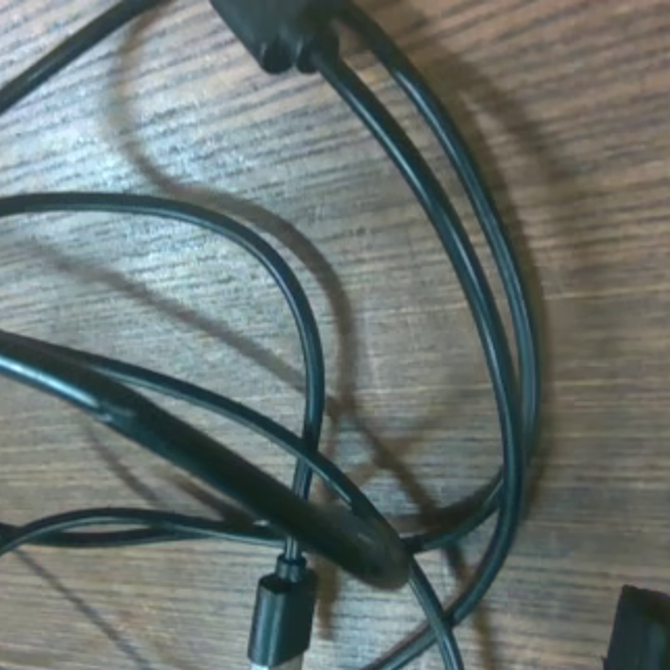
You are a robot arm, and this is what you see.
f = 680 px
the small plug at column 288, row 589 depth along approach from fingertips ... 2.9 centimeters
